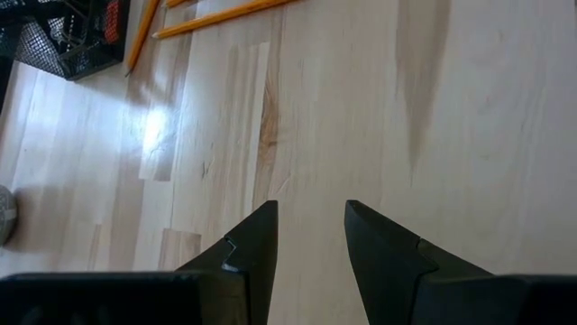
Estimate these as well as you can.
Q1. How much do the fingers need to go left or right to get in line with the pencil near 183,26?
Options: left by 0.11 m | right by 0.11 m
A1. left by 0.11 m

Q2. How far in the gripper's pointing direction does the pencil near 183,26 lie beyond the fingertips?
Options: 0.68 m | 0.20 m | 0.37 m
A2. 0.20 m

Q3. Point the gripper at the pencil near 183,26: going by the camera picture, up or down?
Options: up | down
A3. up

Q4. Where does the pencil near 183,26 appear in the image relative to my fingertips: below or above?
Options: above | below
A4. above

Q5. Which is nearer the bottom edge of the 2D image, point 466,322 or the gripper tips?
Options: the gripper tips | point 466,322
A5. point 466,322

